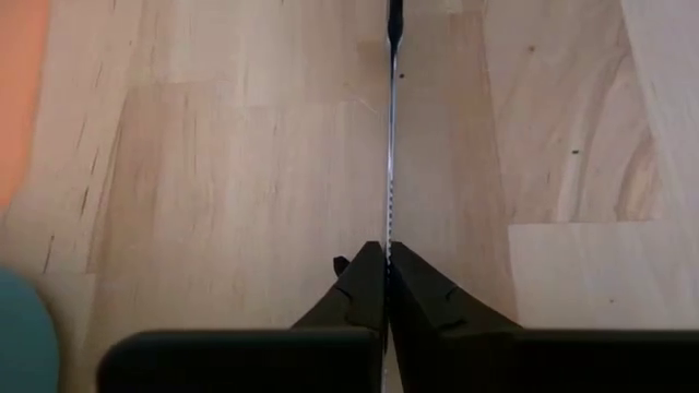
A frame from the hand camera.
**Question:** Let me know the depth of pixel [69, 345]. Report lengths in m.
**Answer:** Looks like 0.118 m.

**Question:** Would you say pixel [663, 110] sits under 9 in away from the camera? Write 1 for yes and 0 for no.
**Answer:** 1

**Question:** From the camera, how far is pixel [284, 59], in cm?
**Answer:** Its depth is about 13.5 cm.

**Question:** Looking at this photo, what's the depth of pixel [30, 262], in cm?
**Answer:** I'd estimate 12.7 cm.

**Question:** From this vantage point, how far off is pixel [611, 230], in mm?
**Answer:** 107 mm, roughly.

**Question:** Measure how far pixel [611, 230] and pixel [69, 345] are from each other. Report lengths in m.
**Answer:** The distance is about 0.180 m.

